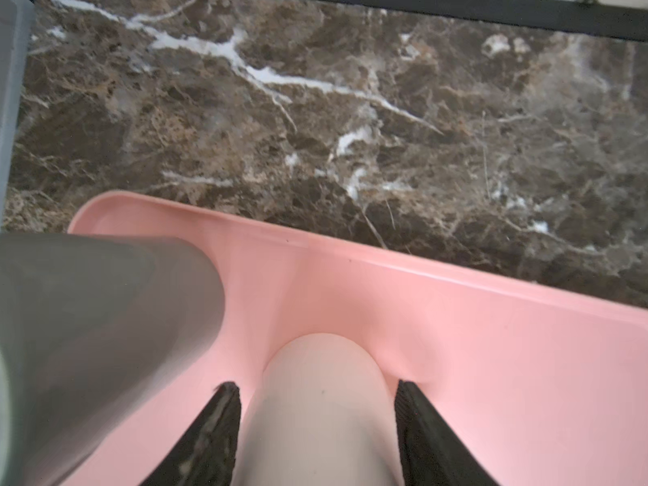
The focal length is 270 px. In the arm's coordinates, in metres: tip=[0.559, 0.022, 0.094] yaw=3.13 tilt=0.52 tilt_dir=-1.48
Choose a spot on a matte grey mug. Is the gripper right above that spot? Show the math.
Matte grey mug: at (79, 315)
Where the gripper would land: (322, 338)
Offset right in the picture ≈ -0.065 m
Offset up in the picture ≈ 0.031 m
Picture right, in the arm's axes = (cos(yaw), sin(yaw)) = (cos(3.13), sin(3.13)) = (-1.000, 0.012)
Picture up, in the arm's axes = (-sin(yaw), cos(yaw)) = (-0.012, -1.000)
Move = offset right · picture right + offset up · picture up = -0.065 · (-1.000, 0.012) + 0.031 · (-0.012, -1.000) = (0.065, -0.032) m
Goal = tip + move = (0.559, 0.022) + (0.065, -0.032) = (0.624, -0.010) m
Length of the move = √(0.065² + (-0.032)²) = 0.072 m
Lined up (within 0.02 m)? 0.072 ≥ 0.02, so no
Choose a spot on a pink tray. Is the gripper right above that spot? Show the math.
Pink tray: at (522, 357)
Where the gripper would land: (322, 338)
Offset right in the picture ≈ 0.120 m
Offset up in the picture ≈ -0.011 m
Picture right, in the arm's axes = (cos(yaw), sin(yaw)) = (cos(3.13), sin(3.13)) = (-1.000, 0.012)
Picture up, in the arm's axes = (-sin(yaw), cos(yaw)) = (-0.012, -1.000)
Move = offset right · picture right + offset up · picture up = 0.120 · (-1.000, 0.012) + (-0.011) · (-0.012, -1.000) = (-0.120, 0.012) m
Goal = tip + move = (0.559, 0.022) + (-0.120, 0.012) = (0.439, 0.034) m
Length of the move = √((-0.120)² + 0.012²) = 0.121 m
Lined up (within 0.02 m)? 0.121 ≥ 0.02, so no
